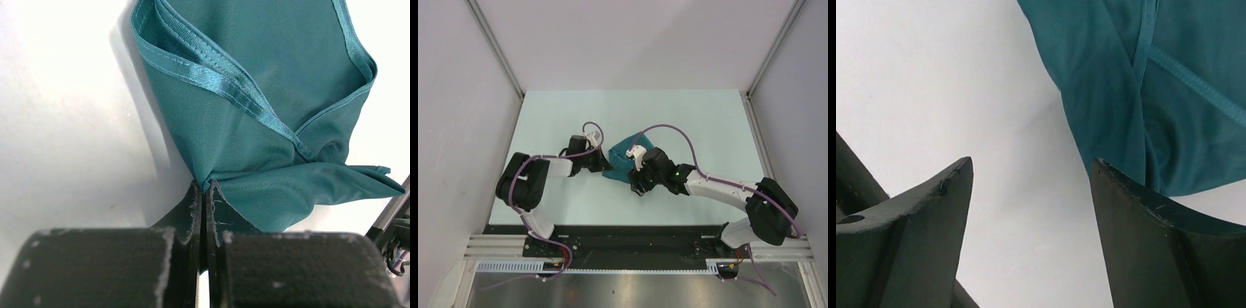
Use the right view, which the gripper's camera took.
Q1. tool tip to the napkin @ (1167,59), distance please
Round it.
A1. 5 in

